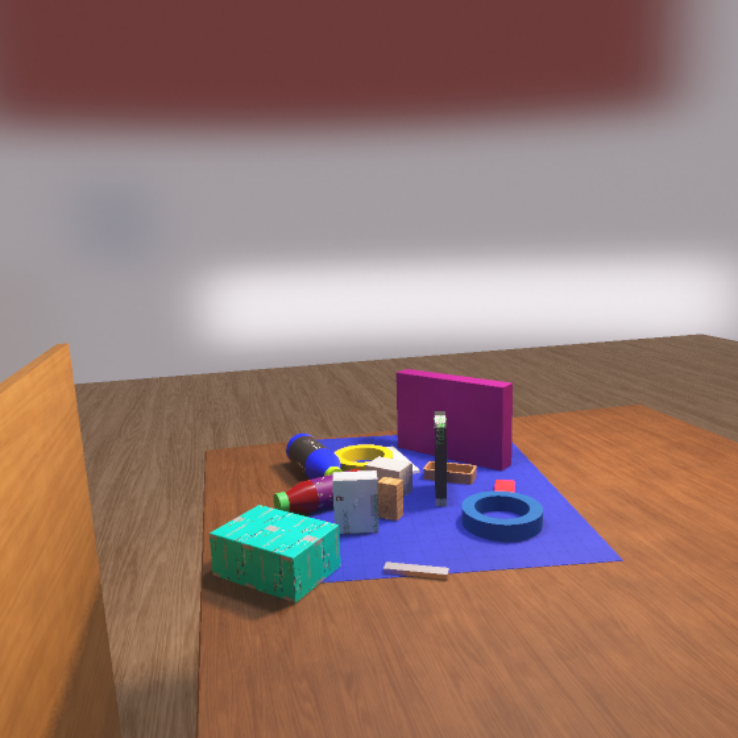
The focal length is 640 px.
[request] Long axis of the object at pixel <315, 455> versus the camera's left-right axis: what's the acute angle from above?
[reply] Roughly 64 degrees
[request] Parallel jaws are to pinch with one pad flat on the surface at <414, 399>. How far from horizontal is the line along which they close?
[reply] Roughly 0 degrees
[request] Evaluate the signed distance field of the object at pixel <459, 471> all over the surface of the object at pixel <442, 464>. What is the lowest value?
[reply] Roughly 0.011 meters
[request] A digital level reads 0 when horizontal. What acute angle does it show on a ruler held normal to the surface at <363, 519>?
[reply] Roughly 0 degrees
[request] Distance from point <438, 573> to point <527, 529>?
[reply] Roughly 0.158 meters
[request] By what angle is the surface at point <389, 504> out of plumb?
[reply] Roughly 0 degrees
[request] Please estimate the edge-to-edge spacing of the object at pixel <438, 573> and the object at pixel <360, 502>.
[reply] Roughly 0.093 meters
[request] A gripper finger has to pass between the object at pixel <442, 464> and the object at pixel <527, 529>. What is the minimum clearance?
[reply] Roughly 0.035 meters
